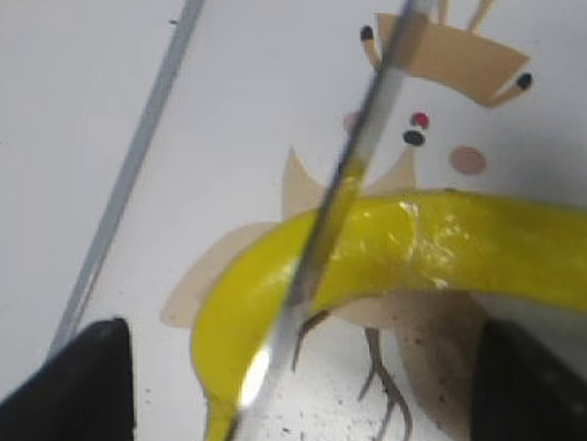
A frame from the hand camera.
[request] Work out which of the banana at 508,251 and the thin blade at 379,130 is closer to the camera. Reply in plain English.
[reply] The banana, by the look of it.
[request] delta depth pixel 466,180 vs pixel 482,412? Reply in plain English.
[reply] Around 182 mm deeper.
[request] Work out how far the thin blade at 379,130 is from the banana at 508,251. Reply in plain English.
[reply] Around 75 mm.
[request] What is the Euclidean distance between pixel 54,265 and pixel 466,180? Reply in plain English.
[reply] Close to 173 mm.
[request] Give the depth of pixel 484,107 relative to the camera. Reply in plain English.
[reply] Approximately 300 mm.
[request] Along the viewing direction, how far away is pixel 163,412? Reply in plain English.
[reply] Somewhere near 312 mm.
